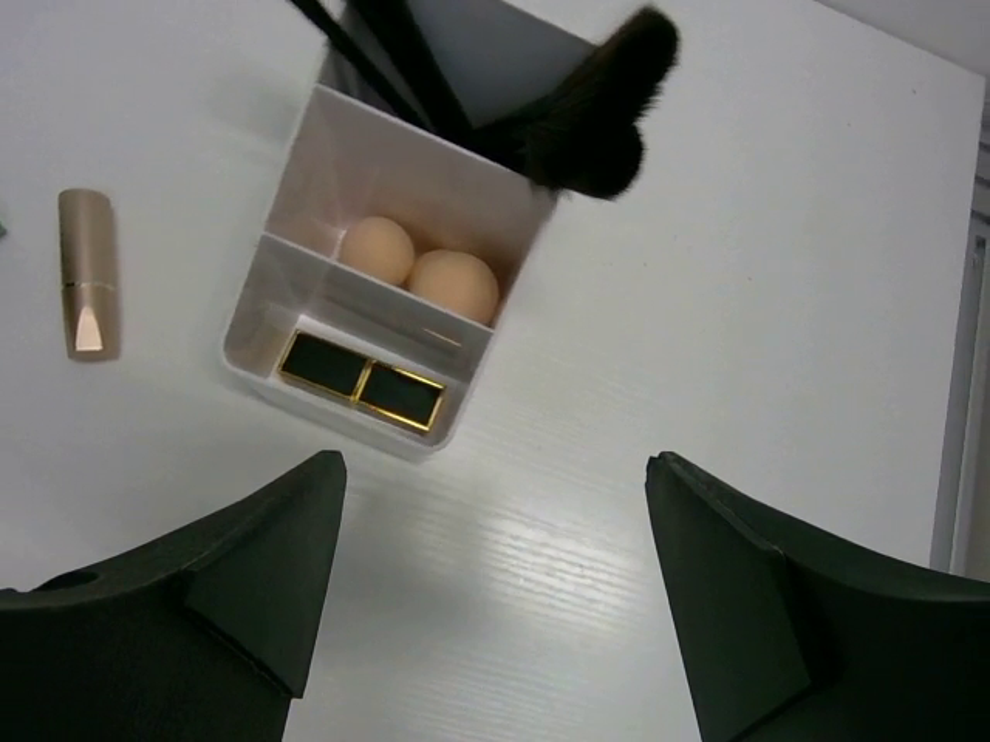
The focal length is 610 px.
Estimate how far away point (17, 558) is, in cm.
26.0
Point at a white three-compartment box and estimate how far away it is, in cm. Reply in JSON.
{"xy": [359, 163], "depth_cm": 24.3}
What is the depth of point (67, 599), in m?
0.064
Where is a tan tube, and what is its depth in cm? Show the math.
Pixel: (90, 302)
Edges: (85, 188), (93, 361)
Apparent size = √((93 - 85)² + (361 - 188)²) = 173 px
Actual size ≈ 8.2 cm
Distance = focal length × actual size / apparent size = 610 × 8.2 / 173 = 28.9 cm
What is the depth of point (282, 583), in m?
0.107
